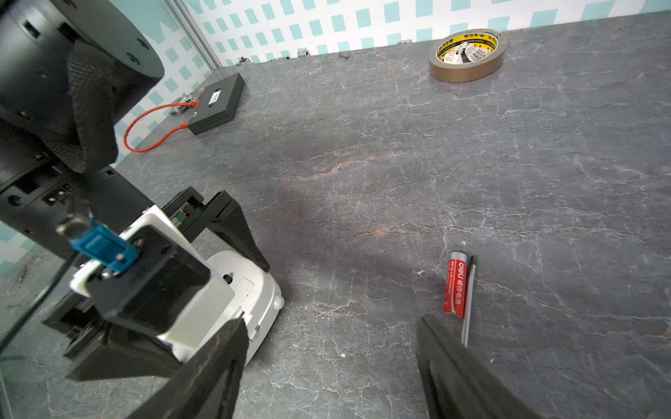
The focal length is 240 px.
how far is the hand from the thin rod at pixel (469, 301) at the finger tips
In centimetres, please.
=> 14.6 centimetres
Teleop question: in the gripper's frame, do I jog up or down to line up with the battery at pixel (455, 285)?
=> Down
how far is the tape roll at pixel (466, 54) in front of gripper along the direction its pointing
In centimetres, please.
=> 34.4 centimetres
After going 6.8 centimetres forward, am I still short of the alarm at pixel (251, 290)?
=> Yes
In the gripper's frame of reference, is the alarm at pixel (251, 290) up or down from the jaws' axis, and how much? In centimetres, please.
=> Down by 7.7 centimetres
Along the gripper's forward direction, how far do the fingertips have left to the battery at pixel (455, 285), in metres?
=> 0.080 metres
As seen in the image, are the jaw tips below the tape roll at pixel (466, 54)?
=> Yes
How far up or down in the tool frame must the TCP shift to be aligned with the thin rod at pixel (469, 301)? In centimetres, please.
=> Down by 6.2 centimetres
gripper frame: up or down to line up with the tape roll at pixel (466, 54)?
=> Up
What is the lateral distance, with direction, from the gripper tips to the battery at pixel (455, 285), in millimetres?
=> Right by 100 millimetres
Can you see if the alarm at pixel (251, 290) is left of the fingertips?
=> Yes
